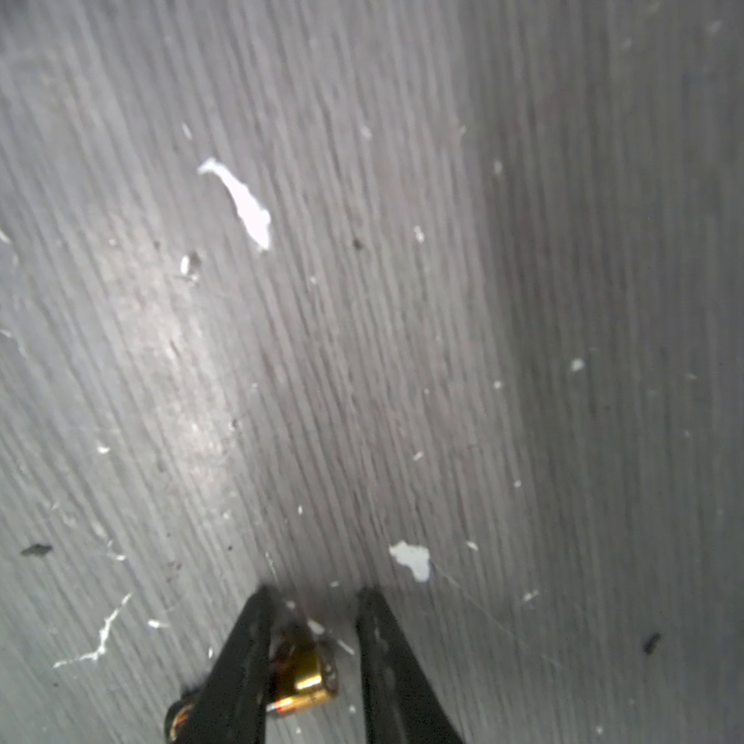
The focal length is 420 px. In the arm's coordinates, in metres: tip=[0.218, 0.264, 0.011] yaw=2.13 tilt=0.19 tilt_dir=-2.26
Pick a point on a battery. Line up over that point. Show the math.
Battery: pixel (307, 676)
Where the gripper would land: (313, 607)
Gap right in the image: about -0.002 m
Gap up in the image: about -0.012 m
Image right, in the arm's axes = (cos(yaw), sin(yaw)) = (cos(2.13), sin(2.13)) = (-0.531, 0.848)
Image up, in the arm's axes = (-sin(yaw), cos(yaw)) = (-0.848, -0.531)
Move = gap right * image right + gap up * image up = -0.002 * (-0.531, 0.848) + (-0.012) * (-0.848, -0.531) = (0.011, 0.005) m
New position = tip + move = (0.218, 0.264) + (0.011, 0.005) = (0.229, 0.269) m
Distance to move = sqrt(0.011^2 + 0.005^2) = 0.012 m
Lined up before moving (within 0.02 m)? 0.012 < 0.02, so yes
